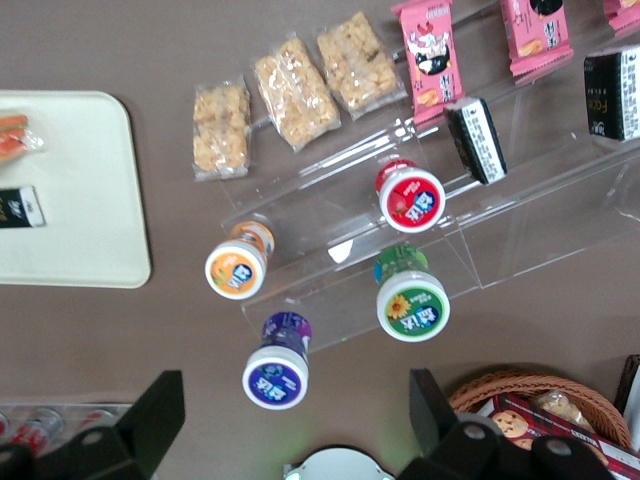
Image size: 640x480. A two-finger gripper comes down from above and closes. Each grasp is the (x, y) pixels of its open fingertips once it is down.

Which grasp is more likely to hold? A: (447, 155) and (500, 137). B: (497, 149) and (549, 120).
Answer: A

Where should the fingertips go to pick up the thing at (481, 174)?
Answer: [[445, 152], [498, 127]]

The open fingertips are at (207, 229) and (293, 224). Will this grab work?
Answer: No

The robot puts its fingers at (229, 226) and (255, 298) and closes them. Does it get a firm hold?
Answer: No

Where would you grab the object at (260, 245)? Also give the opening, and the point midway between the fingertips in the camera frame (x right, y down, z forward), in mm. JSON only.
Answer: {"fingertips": [[203, 260], [282, 267]], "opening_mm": 81, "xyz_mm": [-82, 23, 387]}

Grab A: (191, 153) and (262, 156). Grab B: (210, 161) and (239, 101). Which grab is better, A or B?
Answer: A

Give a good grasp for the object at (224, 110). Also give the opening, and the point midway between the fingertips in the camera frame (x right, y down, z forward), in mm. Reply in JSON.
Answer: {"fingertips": [[190, 132], [258, 128]], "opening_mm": 84, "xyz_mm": [-119, -132, 459]}

